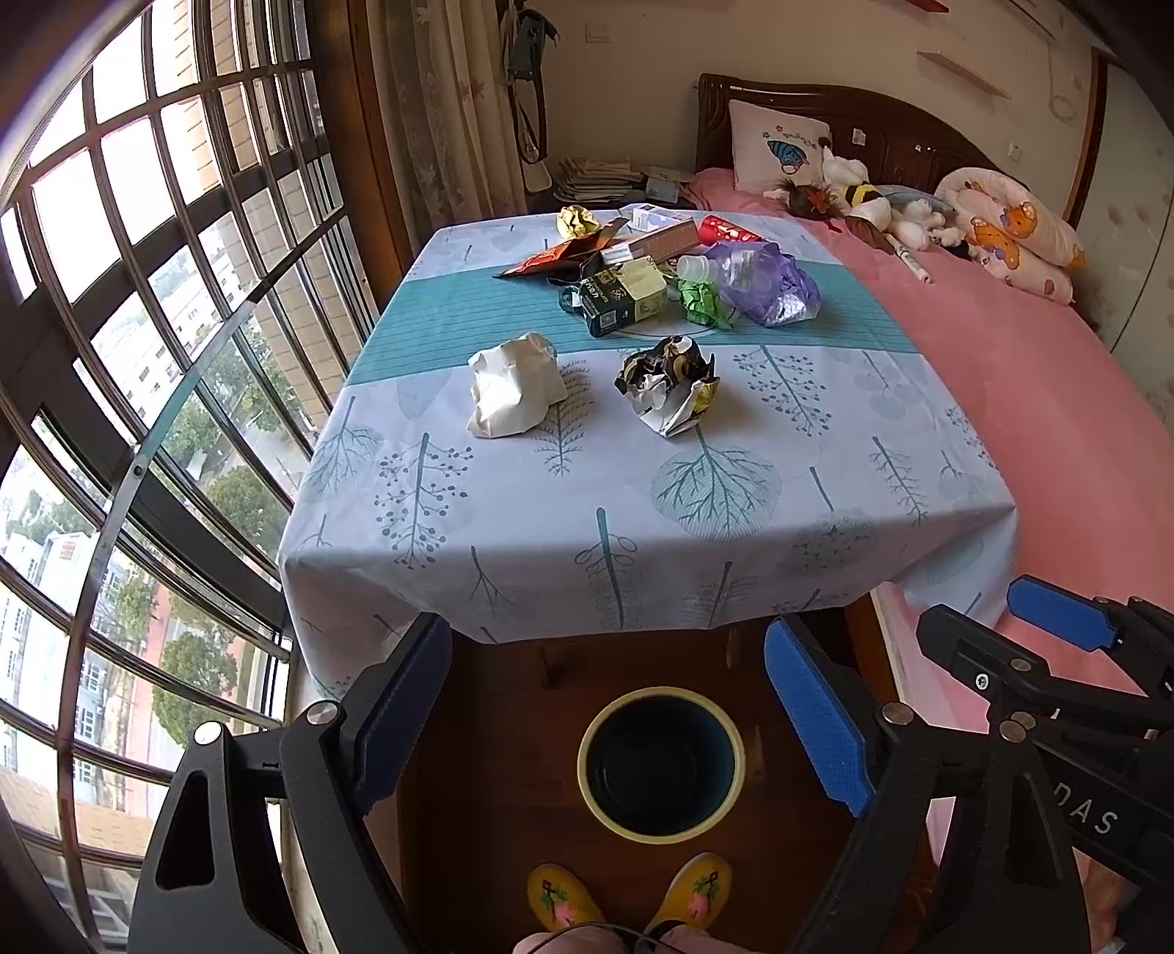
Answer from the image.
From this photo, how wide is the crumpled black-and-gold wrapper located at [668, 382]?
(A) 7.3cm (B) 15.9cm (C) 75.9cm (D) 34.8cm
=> (A) 7.3cm
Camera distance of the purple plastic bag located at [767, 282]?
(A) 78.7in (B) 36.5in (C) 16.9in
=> (C) 16.9in
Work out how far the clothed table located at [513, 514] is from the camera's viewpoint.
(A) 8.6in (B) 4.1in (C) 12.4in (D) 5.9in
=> (C) 12.4in
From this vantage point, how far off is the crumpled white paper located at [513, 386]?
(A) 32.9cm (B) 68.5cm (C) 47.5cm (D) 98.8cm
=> (A) 32.9cm
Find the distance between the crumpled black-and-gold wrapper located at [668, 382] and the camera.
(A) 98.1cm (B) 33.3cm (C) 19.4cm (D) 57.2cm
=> (B) 33.3cm
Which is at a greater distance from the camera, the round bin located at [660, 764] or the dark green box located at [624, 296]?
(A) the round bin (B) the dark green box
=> (A) the round bin
